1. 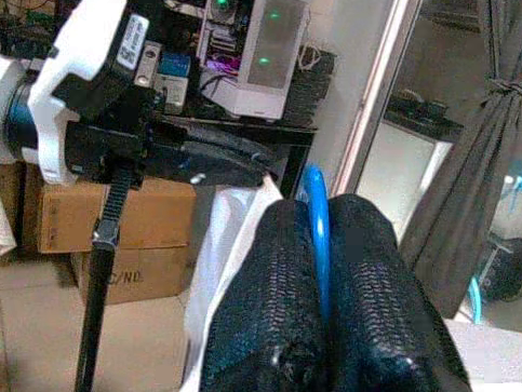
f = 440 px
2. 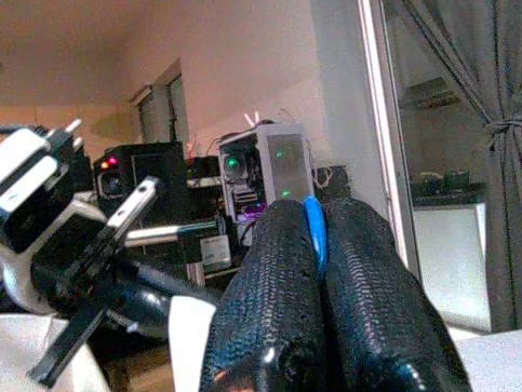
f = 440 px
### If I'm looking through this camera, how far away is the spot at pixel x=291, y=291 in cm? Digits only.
6.2

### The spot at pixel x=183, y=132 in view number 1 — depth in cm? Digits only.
26.0

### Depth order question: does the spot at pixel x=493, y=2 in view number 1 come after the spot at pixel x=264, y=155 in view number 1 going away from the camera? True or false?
true

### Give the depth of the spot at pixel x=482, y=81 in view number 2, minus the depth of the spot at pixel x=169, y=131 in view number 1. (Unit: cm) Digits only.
96.8

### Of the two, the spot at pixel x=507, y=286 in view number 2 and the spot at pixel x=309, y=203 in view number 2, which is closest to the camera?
spot at pixel x=309, y=203 in view number 2

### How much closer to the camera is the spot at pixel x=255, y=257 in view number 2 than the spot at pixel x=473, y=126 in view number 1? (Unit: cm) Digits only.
116.5

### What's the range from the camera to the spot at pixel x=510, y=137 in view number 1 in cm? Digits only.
116.7

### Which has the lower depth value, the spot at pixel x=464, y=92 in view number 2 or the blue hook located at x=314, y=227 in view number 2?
blue hook located at x=314, y=227 in view number 2

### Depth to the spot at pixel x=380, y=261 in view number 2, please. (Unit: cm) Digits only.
6.9

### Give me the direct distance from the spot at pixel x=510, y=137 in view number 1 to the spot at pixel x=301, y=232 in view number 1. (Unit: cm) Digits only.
129.9

